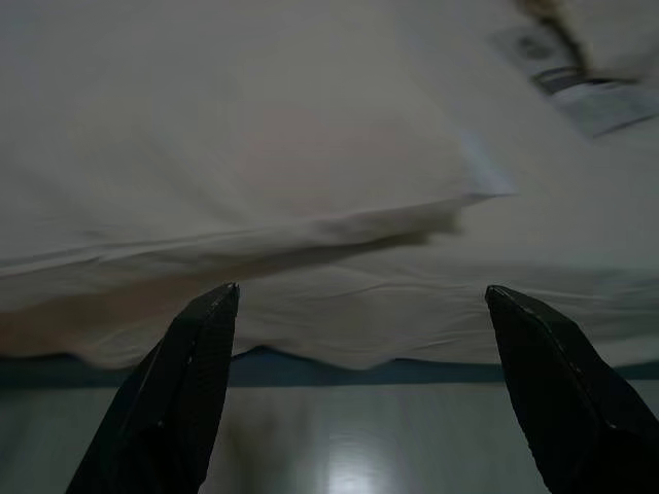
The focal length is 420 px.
### How far does pixel (345, 280) lie from the point of view of this shot? Give it in cm.
Estimated at 37.6 cm.

### How far away from the viewer does pixel (516, 348) sit? Give it in cm.
Approximately 9.5 cm.

### Camera distance of pixel (508, 354)? Give it in cm.
The camera is 10.0 cm from pixel (508, 354).

### between pixel (312, 262) and pixel (568, 386) which is further from camera
Pixel (312, 262) is farther.

### Which sits closer to the camera, pixel (627, 418) or pixel (104, 253), in this frame?
Pixel (627, 418) is closer.

